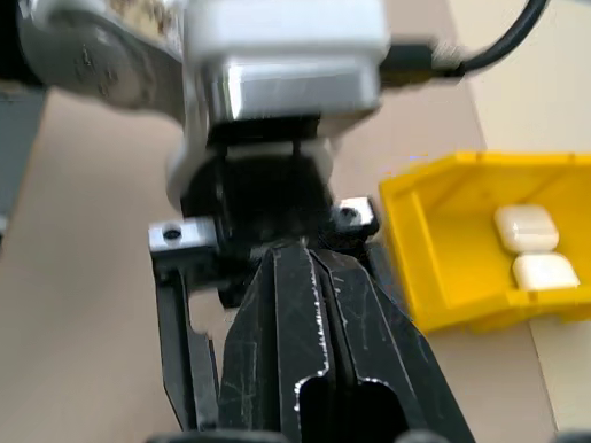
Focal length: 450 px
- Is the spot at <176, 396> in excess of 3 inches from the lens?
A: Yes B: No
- A
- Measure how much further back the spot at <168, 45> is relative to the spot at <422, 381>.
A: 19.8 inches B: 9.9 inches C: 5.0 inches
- C
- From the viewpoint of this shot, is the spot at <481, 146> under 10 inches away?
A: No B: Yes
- A
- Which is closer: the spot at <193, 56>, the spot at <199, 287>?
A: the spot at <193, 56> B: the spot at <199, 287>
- A
